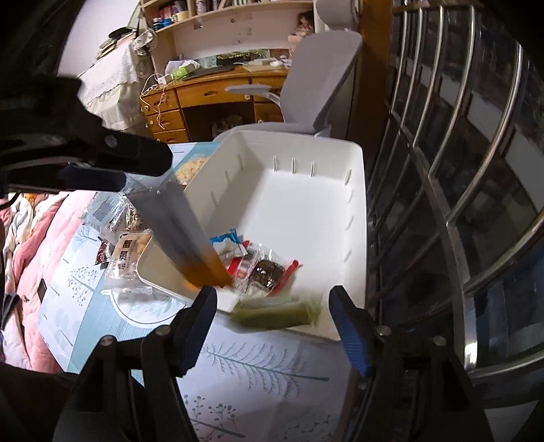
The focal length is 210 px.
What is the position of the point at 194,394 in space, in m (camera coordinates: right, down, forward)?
(-0.111, 0.225, 0.213)

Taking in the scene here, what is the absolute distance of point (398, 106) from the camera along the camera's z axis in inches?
18.62

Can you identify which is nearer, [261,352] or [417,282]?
[261,352]

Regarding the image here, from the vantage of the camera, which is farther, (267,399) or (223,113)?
(223,113)

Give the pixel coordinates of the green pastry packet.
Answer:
(275, 310)

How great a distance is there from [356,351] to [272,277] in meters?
0.22

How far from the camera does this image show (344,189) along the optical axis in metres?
0.41

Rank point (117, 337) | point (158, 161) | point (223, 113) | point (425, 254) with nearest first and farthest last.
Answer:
point (158, 161) → point (117, 337) → point (425, 254) → point (223, 113)

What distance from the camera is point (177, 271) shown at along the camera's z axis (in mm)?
268

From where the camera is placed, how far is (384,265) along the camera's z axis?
565mm

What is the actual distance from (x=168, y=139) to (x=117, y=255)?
137.5 cm

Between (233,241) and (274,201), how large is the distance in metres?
0.13

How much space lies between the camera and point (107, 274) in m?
0.26

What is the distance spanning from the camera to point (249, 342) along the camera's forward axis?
260 mm

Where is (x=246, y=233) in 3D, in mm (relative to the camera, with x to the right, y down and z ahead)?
(-47, -3, 357)

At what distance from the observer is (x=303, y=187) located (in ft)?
1.37

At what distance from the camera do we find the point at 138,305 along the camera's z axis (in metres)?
0.29

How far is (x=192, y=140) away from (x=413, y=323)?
1572mm
